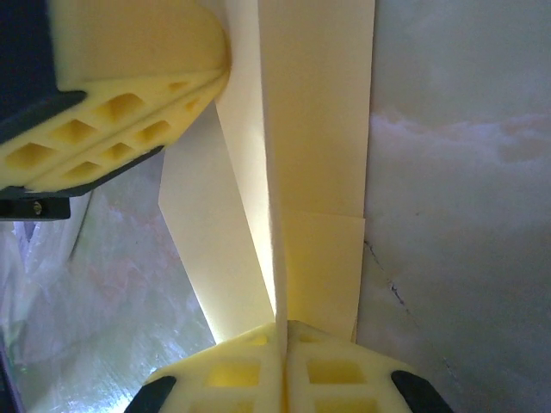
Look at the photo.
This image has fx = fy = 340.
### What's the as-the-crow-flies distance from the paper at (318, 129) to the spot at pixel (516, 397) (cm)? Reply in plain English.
Measured in 3D, the distance from the paper at (318, 129) to the spot at pixel (516, 397) is 8cm.

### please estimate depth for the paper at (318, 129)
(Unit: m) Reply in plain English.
The paper at (318, 129) is at a depth of 0.10m.

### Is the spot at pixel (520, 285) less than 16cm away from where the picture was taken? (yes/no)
Yes

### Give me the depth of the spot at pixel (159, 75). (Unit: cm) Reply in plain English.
The camera sees the spot at pixel (159, 75) at a depth of 7cm.

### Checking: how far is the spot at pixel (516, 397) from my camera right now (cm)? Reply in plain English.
The spot at pixel (516, 397) is at a depth of 6cm.

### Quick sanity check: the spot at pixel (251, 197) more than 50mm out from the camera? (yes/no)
Yes

